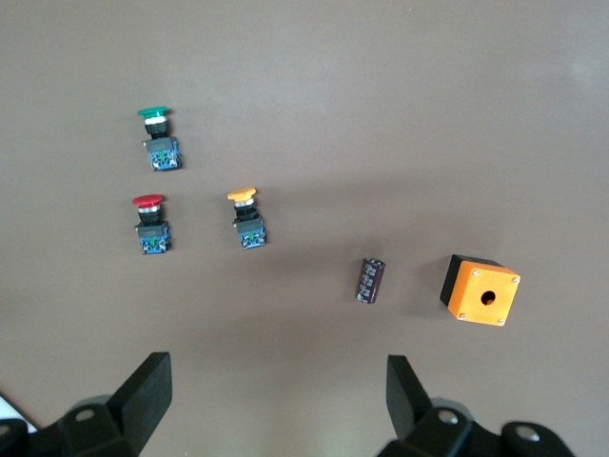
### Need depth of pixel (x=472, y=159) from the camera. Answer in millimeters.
approximately 521mm

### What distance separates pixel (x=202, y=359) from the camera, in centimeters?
approximately 58.4cm

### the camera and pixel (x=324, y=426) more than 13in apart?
yes

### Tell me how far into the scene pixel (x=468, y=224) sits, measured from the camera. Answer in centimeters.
approximately 54.6cm

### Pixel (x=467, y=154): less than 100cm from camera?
yes

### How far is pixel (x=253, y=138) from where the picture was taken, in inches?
approximately 19.7in

